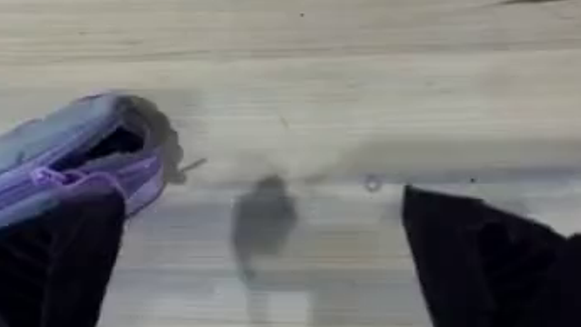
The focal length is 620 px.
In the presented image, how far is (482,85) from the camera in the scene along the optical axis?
1.387 ft

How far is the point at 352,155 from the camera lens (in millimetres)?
424

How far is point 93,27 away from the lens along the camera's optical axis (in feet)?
1.41

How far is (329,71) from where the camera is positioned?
425mm

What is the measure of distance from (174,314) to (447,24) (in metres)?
0.27

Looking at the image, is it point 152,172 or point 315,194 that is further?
point 315,194

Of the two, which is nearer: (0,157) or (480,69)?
(0,157)

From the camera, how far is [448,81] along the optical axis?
0.42m

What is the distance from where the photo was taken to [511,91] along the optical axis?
422 mm

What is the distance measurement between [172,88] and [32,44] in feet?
0.35

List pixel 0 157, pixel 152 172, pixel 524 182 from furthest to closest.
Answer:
1. pixel 524 182
2. pixel 152 172
3. pixel 0 157

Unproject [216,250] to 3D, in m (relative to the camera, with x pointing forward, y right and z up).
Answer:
(0.424, -0.051, -0.060)

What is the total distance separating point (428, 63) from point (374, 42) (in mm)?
39

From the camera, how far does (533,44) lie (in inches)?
16.63

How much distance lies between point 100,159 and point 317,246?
0.523 ft

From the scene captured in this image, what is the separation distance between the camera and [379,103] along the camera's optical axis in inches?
16.70

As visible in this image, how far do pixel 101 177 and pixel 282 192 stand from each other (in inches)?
5.20

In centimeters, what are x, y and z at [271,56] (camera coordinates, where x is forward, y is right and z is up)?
(42.7, -1.3, 7.4)

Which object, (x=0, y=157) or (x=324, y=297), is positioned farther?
(x=324, y=297)

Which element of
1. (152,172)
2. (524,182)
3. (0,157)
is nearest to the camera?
(0,157)

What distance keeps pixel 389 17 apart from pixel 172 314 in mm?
253

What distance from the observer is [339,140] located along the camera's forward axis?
424 mm

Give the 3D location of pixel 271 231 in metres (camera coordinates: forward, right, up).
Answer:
(0.424, -0.013, -0.047)
